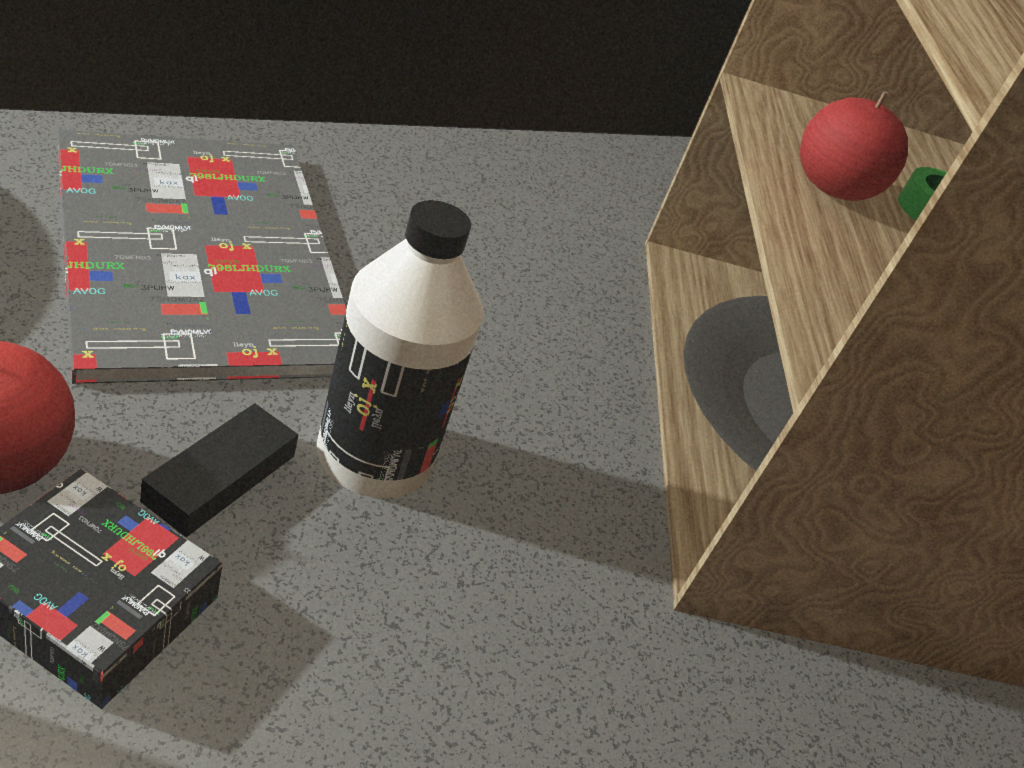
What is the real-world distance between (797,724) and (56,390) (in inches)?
16.27

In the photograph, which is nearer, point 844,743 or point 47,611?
point 47,611

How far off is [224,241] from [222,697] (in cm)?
32.8

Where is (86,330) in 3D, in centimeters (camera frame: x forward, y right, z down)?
(60.4, -24.5, -3.1)

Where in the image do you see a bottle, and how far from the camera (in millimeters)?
(401,358), 519 millimeters

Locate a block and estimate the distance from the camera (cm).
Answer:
(218, 469), 54.8 cm

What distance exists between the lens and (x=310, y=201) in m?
0.76

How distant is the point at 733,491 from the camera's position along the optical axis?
665mm

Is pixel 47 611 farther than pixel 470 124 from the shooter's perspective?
No

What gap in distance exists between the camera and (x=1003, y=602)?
569 millimetres

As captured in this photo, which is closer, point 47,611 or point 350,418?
point 47,611

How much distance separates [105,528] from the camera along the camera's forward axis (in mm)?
490

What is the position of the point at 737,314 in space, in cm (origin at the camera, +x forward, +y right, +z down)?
(78.8, 16.9, -5.2)

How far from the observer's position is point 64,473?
0.54m

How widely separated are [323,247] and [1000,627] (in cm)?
48.2

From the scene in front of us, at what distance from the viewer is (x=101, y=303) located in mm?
623

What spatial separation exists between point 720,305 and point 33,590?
20.18 inches

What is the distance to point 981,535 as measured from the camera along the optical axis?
534 mm

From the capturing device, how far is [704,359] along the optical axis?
2.414 ft
